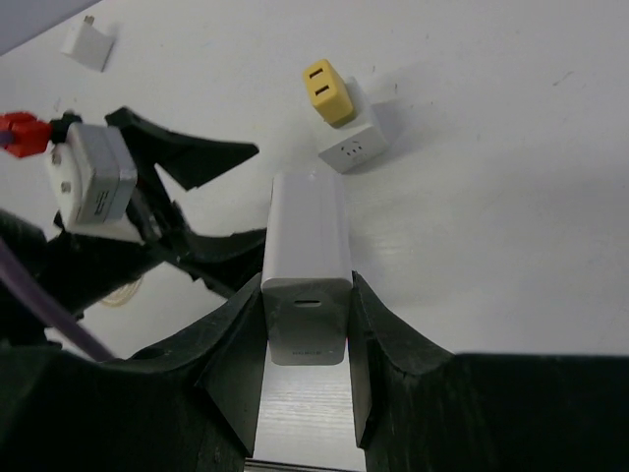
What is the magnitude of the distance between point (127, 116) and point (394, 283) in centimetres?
26.5

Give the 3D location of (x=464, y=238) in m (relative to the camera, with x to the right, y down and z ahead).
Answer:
(0.129, 0.004, 0.350)

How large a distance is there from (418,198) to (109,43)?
575 mm

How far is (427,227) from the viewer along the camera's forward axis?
0.366 metres

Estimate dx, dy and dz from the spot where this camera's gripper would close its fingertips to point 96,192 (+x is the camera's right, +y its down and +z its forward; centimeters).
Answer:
(-11.2, -4.0, 5.0)

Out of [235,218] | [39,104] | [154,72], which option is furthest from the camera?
[39,104]

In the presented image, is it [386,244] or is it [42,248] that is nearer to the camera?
[42,248]

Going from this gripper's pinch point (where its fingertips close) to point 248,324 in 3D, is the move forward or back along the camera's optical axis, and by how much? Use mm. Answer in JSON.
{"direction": "back", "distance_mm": 42}

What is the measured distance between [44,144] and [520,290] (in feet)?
1.149

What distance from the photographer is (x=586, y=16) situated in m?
0.338

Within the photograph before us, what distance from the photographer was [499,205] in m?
0.342

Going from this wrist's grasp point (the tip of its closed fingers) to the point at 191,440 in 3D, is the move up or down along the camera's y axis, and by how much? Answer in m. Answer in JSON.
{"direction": "down", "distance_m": 0.017}

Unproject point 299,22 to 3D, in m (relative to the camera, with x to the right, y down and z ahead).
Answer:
(-0.028, -0.260, 0.470)

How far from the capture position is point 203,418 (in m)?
0.071

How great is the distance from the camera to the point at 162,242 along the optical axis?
0.254 meters

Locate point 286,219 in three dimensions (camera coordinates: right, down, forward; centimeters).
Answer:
(-1.3, -0.5, 13.6)

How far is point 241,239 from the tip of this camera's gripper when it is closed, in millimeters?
145

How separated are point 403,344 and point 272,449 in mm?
378

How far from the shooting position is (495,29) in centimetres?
36.9

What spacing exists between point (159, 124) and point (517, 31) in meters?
0.456

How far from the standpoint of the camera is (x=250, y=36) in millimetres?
500

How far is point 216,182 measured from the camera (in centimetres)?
48.2

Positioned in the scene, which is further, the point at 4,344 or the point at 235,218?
the point at 235,218

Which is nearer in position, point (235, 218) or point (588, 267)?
point (588, 267)

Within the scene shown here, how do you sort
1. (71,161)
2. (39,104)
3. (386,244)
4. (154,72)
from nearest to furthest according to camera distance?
(71,161), (386,244), (154,72), (39,104)

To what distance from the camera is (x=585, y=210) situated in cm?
31.5

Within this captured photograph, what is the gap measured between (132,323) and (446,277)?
0.403m
